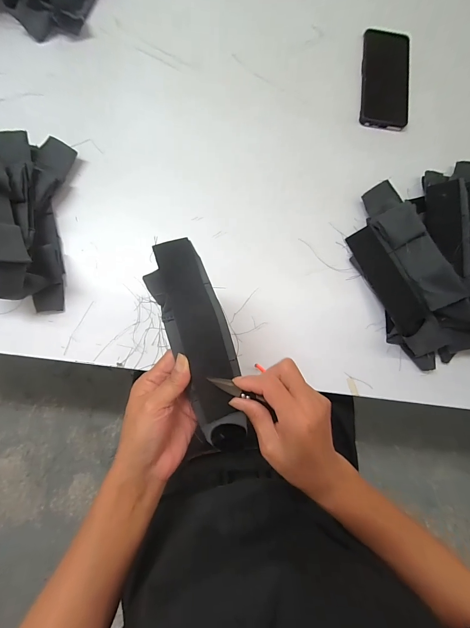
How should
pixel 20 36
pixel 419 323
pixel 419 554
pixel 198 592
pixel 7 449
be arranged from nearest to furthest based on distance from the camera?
1. pixel 198 592
2. pixel 419 554
3. pixel 419 323
4. pixel 20 36
5. pixel 7 449

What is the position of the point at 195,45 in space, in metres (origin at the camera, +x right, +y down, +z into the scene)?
(-0.064, -0.428, 0.468)

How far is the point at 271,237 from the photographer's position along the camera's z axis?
444 mm

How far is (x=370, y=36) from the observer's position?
50.1 cm

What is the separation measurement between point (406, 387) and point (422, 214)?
0.820 feet

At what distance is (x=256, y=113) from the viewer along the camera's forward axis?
0.476 metres

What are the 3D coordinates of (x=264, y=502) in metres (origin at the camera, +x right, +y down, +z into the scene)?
(0.028, 0.178, 0.276)

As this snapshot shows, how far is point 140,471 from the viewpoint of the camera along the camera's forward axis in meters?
0.241

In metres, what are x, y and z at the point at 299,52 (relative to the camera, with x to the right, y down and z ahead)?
(0.105, -0.429, 0.481)

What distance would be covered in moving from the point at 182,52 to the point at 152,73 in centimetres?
6.0

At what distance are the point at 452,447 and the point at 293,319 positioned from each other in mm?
1157

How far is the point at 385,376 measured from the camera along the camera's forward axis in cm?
42.4

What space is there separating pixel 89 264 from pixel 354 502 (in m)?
0.413

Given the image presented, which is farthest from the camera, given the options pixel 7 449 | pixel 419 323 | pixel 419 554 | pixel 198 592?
pixel 7 449

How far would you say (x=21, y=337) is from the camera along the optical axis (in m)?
0.388

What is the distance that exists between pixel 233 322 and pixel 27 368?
3.410ft

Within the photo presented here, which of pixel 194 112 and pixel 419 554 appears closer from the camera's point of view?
pixel 419 554

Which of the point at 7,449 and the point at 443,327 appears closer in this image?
the point at 443,327

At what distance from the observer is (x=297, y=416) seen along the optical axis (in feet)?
0.763

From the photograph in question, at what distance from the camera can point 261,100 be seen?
475mm

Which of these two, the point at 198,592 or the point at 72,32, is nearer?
the point at 198,592

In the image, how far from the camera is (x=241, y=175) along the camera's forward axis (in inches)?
18.82

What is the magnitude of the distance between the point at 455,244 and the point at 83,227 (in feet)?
1.674
